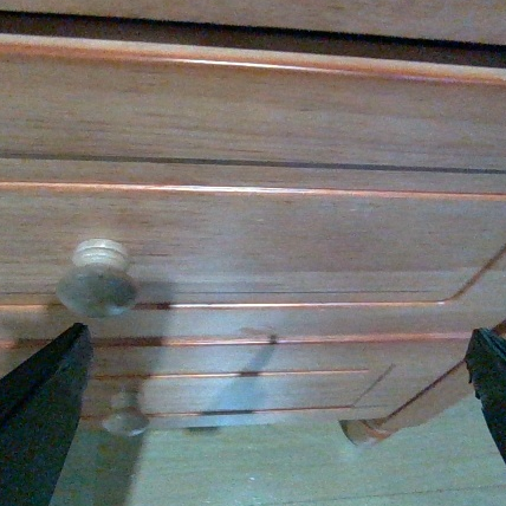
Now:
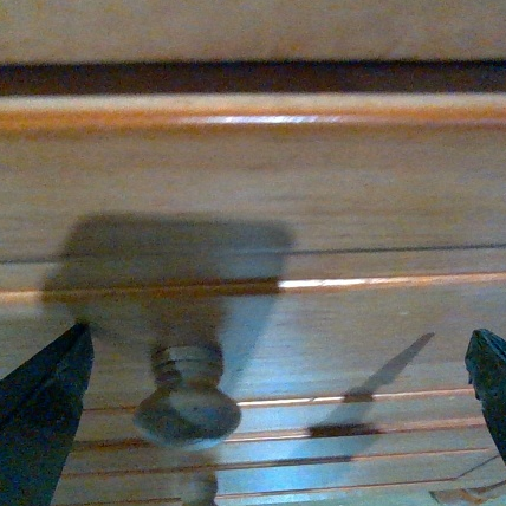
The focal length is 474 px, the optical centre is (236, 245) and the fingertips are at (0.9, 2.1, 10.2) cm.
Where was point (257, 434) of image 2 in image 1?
[167, 339]
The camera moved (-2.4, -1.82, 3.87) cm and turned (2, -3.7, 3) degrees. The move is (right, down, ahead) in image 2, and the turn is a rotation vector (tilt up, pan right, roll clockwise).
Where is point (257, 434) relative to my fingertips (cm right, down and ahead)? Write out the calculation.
Match in image 1: (167, 339)
Lens distortion: small
Corrected for the turn = (167, 339) rotated by (-2, 3.7, -3) degrees = (203, 358)
Shift in y = 358 - 434 = -76 px
Pixels from centre = 358 - 245 = 113 px
Depth = (focal length · move down - pixels from centre · move ahead) / shift = (474 · (-1.82) - 113 · 3.87) / (-76) = (-862.68 - 437.31) / (-76) = -1299.99 / (-76) = 17.1 cm
Right of the camera = (x - centre x) · depth / focal length = (257 - 236) · 17.1 / 474 = 0.8 cm
Down from the camera = (y - centre y) · depth / focal length = (434 - 245) · 17.1 / 474 = 6.8 cm
From the fingertips = (right, down, depth) - fingertips = (0.8, 6.8, 17.1) - (0.9, 2.1, 10.2) = (-0.1, 4.7, 6.9) cm
Is that point where the fingertips would close? no
